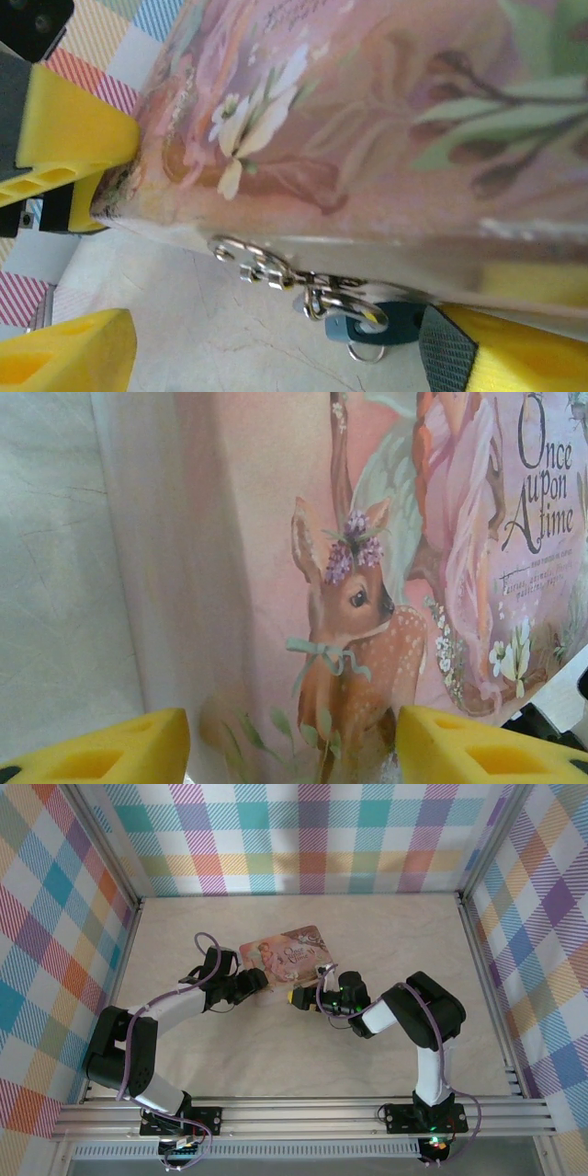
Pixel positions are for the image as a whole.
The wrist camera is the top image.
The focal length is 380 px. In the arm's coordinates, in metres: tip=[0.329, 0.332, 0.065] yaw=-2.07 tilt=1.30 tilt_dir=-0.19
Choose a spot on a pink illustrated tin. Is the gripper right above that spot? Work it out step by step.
Pink illustrated tin: at (374, 93)
Spot straight below the gripper: (403, 365)
Offset right in the picture ≈ 0.054 m (measured parallel to the ground, though from here the point appears left of the landing spot)
Offset up in the picture ≈ 0.009 m
Picture right, in the arm's axes = (cos(yaw), sin(yaw)) = (cos(-2.07), sin(-2.07)) = (-0.479, -0.878)
Picture up, in the arm's axes = (-sin(yaw), cos(yaw)) = (0.878, -0.479)
Move = offset right × picture right + offset up × picture up = 0.054 × (-0.479, -0.878) + 0.009 × (0.878, -0.479) = (-0.018, -0.052) m
New position = tip + move = (0.329, 0.332) + (-0.018, -0.052) = (0.311, 0.280) m
Length of the move = √((-0.018)² + (-0.052)²) = 0.055 m
Lined up (within 0.02 m)? 0.055 ≥ 0.02, so no
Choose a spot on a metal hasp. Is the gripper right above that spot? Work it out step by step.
Metal hasp: at (263, 265)
Spot straight below the gripper: (403, 365)
Offset right in the picture ≈ 0.018 m (measured parallel to the ground, though from here the point appears left of the landing spot)
Offset up in the picture ≈ 0.002 m
Picture right, in the arm's axes = (cos(yaw), sin(yaw)) = (cos(-2.07), sin(-2.07)) = (-0.479, -0.878)
Picture up, in the arm's axes = (-sin(yaw), cos(yaw)) = (0.878, -0.479)
Move = offset right × picture right + offset up × picture up = 0.018 × (-0.479, -0.878) + 0.002 × (0.878, -0.479) = (-0.007, -0.017) m
New position = tip + move = (0.329, 0.332) + (-0.007, -0.017) = (0.322, 0.315) m
Length of the move = √((-0.007)² + (-0.017)²) = 0.018 m
Lined up (within 0.02 m)? 0.018 < 0.02, so yes
